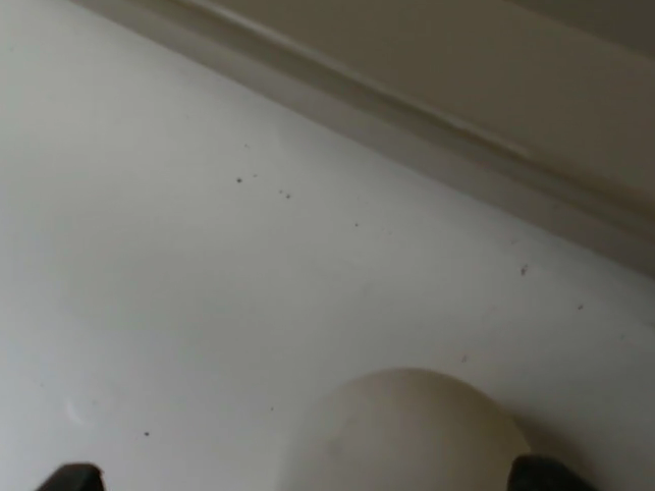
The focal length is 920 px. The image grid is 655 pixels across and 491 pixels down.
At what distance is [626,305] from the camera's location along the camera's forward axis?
0.17 m

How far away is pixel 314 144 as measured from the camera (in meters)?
0.19

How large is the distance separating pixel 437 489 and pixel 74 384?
0.08 metres

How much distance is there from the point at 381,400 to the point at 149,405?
0.186ft

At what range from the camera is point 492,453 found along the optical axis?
5.10 inches

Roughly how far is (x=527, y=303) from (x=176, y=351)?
0.217 feet

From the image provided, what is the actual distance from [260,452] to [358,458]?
0.139 feet

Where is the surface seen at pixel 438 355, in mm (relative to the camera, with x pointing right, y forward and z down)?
(20, 170, 20)

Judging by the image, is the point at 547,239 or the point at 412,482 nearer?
the point at 412,482

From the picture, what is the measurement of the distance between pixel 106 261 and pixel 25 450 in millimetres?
40

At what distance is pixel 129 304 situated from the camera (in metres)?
0.18

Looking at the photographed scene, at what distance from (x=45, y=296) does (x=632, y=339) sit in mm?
111

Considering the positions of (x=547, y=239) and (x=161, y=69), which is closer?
(x=547, y=239)

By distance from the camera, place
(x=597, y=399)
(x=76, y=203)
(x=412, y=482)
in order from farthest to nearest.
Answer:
(x=76, y=203)
(x=597, y=399)
(x=412, y=482)

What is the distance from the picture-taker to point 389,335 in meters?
0.17

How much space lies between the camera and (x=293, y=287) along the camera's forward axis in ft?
0.58

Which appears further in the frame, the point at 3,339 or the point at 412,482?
the point at 3,339

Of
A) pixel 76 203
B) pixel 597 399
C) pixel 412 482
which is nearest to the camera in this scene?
pixel 412 482

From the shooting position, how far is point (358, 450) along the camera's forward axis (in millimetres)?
129

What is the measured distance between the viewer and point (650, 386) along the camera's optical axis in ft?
0.54

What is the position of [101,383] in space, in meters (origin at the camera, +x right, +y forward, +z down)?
(-0.043, 0.173, 0.026)

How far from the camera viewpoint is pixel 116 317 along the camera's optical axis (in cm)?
17.8

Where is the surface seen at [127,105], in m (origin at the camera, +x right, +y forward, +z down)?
(-0.042, 0.195, -0.030)
